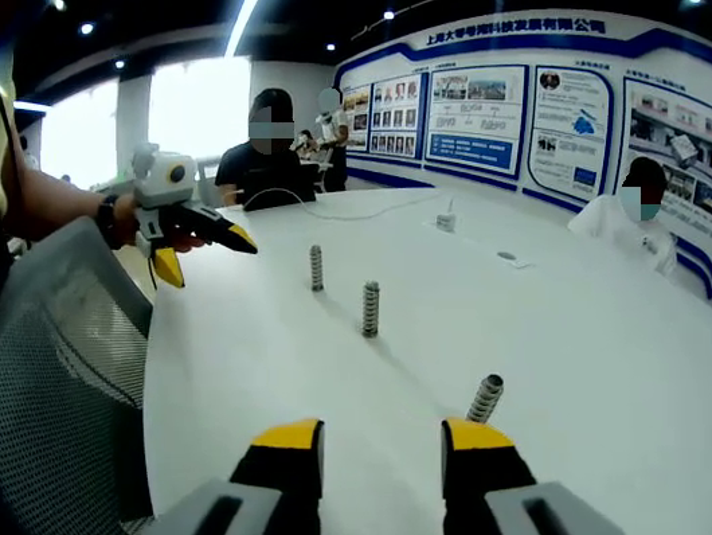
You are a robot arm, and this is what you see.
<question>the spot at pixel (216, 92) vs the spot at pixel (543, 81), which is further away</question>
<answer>the spot at pixel (216, 92)</answer>
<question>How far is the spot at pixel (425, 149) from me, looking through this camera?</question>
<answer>~2.93 m</answer>
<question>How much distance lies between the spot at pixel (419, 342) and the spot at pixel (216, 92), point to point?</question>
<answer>~5.02 m</answer>
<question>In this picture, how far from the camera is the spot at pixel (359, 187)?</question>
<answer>~4.33 m</answer>
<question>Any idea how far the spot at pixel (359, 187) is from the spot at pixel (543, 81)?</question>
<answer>~3.15 m</answer>
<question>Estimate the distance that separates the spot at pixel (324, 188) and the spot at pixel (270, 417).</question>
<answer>~2.56 m</answer>
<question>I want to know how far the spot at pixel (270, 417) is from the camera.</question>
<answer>~0.19 m</answer>
